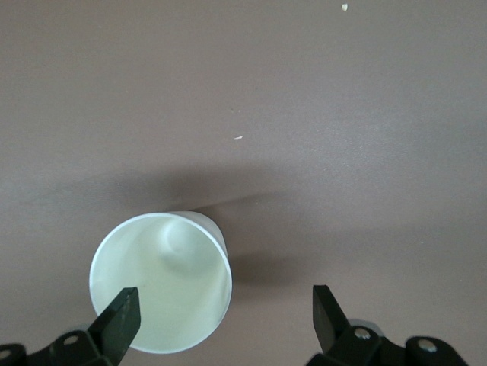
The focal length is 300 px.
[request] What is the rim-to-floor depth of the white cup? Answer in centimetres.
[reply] approx. 7.9 centimetres
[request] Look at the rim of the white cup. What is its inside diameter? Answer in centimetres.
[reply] approx. 7.2 centimetres
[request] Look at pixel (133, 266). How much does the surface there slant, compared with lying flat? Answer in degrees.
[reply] approx. 84°
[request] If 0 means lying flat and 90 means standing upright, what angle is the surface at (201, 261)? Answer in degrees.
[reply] approx. 3°
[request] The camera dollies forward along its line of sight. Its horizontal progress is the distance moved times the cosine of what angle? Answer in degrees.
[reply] approx. 85°
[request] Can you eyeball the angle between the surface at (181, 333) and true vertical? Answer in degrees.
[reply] approx. 9°
